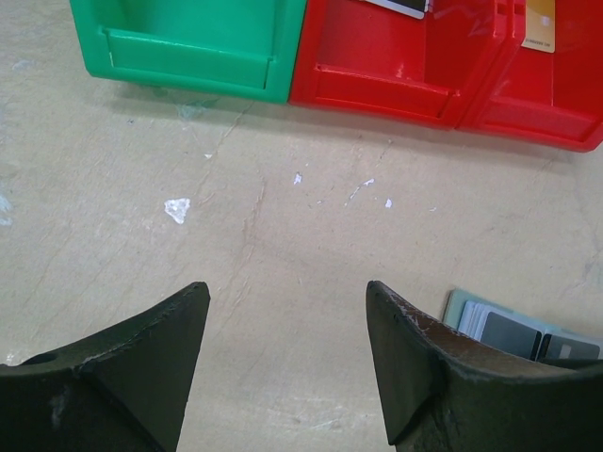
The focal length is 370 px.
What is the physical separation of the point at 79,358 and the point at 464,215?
27.7 cm

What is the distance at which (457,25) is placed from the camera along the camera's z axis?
25.1 cm

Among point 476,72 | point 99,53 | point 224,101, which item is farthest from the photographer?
point 224,101

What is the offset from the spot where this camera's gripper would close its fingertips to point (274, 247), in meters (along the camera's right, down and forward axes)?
(-0.014, -0.012, 0.108)

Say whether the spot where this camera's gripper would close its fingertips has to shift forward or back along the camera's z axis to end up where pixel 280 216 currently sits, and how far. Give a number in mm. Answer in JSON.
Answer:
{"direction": "forward", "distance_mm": 110}

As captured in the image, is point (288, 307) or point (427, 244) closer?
point (288, 307)

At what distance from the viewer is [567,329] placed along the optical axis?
297 millimetres

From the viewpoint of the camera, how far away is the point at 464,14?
24.4 centimetres

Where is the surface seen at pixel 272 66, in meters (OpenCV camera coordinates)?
(-0.020, -0.098, 0.219)

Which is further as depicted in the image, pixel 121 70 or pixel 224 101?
pixel 224 101

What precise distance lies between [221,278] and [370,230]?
112mm

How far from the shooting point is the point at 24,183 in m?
0.228

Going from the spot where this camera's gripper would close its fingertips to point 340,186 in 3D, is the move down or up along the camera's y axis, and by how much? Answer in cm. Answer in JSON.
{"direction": "up", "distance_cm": 5.6}

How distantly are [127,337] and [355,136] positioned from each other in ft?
0.739

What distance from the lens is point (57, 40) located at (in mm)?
238

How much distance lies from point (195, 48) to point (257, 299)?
0.529 ft

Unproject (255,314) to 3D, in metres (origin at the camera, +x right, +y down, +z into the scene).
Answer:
(-0.034, 0.058, 0.250)

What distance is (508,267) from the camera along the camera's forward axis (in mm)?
292

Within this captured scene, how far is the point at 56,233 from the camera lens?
229 mm

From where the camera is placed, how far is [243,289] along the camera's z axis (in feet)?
0.819

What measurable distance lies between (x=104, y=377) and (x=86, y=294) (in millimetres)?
190

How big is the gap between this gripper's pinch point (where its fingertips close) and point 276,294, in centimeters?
10.8

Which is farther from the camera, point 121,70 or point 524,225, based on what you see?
point 524,225

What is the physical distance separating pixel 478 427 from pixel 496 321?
9.68 inches

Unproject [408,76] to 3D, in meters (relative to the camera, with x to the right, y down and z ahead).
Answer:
(0.080, -0.119, 0.284)

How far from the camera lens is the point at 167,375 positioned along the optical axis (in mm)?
102

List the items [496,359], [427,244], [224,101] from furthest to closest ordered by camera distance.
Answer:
[427,244], [224,101], [496,359]
